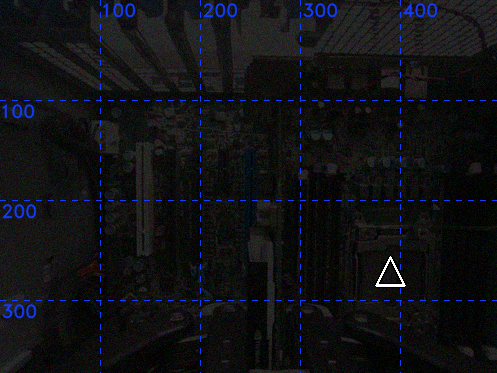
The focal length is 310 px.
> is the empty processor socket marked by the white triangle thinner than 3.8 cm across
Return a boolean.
False
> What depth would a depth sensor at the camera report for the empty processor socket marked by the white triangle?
25.0 cm
